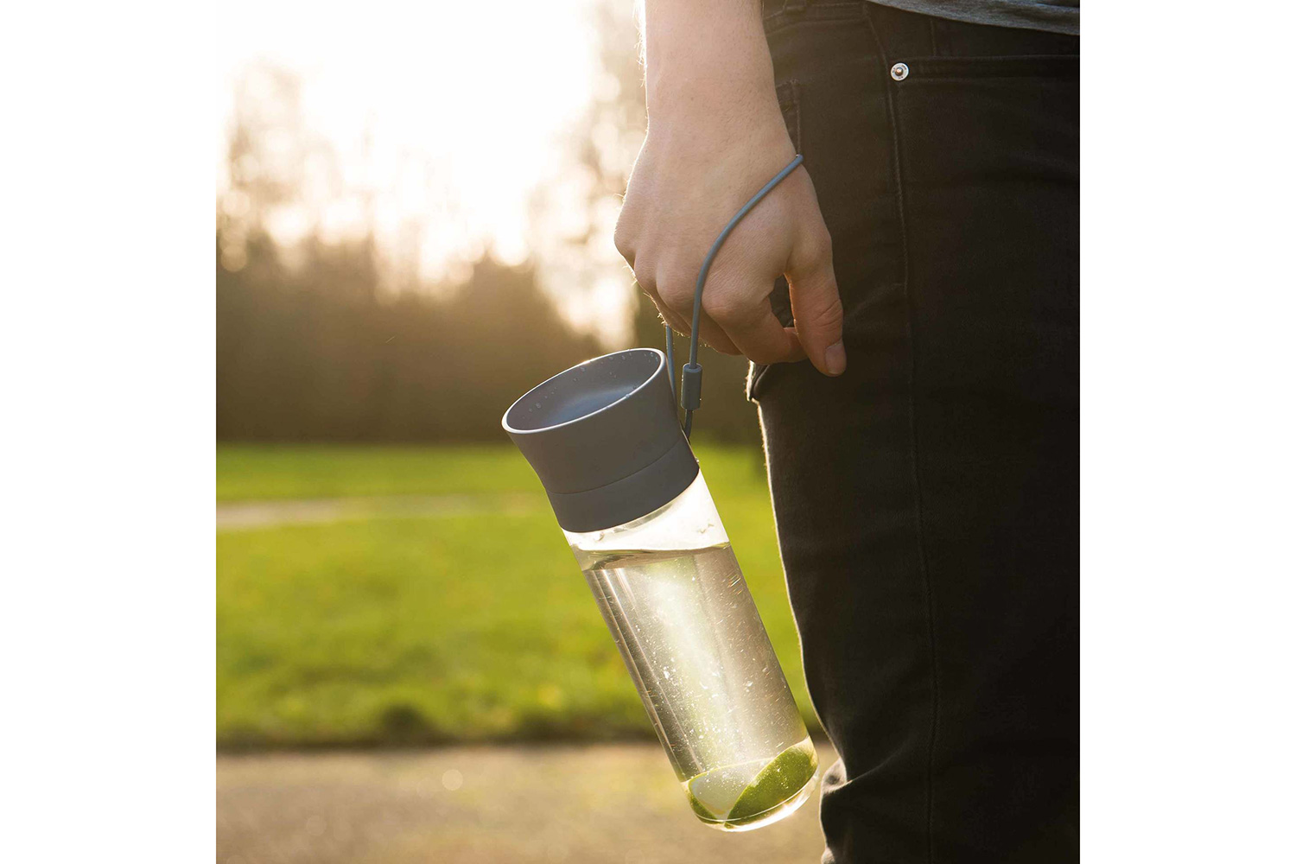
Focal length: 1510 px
Tell me the width of the gray bottle lid in the real world. Report lengths in cm. -> roughly 6.8 cm
Tell me the width of the water bottle at <666, 586> in the real world. Report lengths in cm. -> roughly 6.1 cm
Length of the water bottle at <666, 586> in cm? -> roughly 21.2 cm
Depth estimate for the gray bottle lid, please. Report lengths in cm. -> roughly 61.3 cm
Looking at this picture, how long is the lime slice at <775, 783> in cm? -> roughly 4.9 cm
